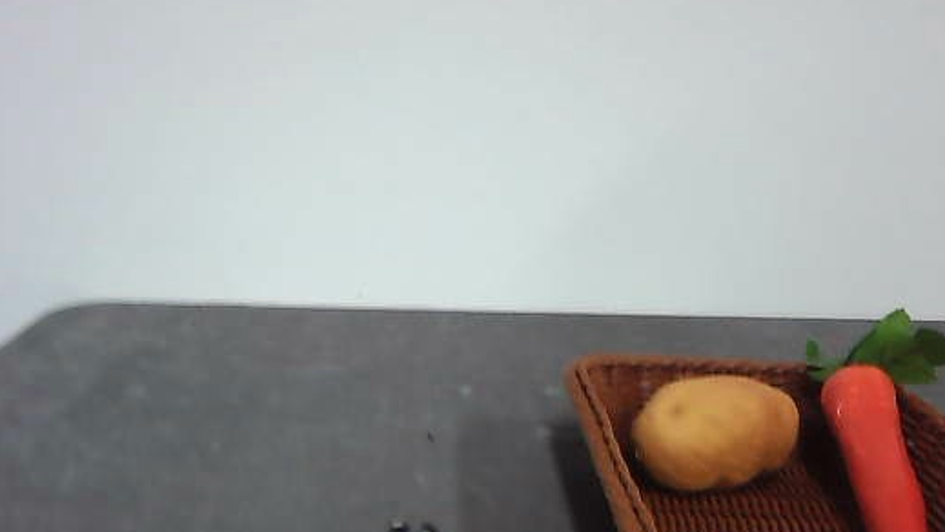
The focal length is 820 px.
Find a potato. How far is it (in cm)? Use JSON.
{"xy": [712, 430], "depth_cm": 42.8}
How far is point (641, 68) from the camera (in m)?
0.692
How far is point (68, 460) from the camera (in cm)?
48.6
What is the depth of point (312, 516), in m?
0.438
